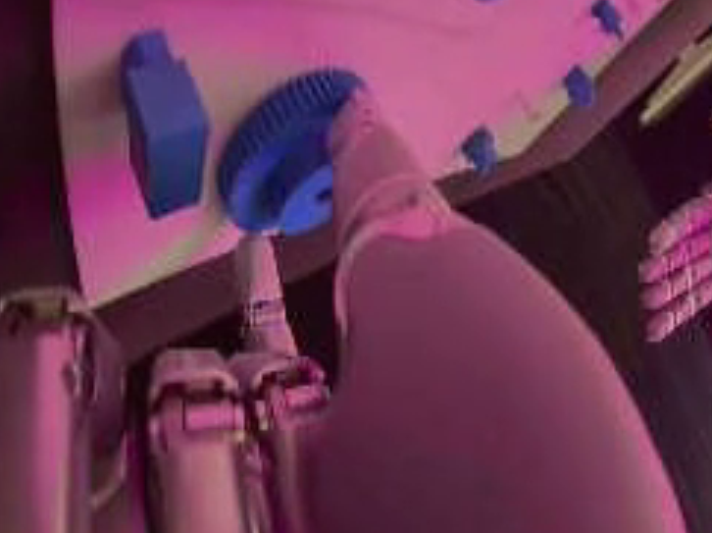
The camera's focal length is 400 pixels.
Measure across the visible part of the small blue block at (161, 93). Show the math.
Physical span ≈ 3.1 cm
Opposite edges: (152, 29), (180, 210)
Span in pixels = √((180 - 152)² + (210 - 29)²) = 183 px
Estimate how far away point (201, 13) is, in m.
0.07
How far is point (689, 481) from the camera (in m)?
1.36
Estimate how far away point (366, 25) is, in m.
0.11
